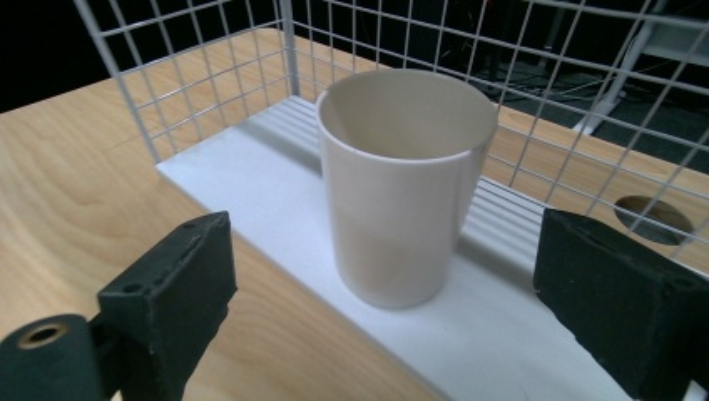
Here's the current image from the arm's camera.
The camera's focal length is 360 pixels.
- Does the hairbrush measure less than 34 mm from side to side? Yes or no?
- The camera can't see the hairbrush from here.
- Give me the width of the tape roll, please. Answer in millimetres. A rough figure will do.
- I can't tell, because I don't see any tape roll.
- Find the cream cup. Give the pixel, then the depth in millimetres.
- (405, 189), 127 mm
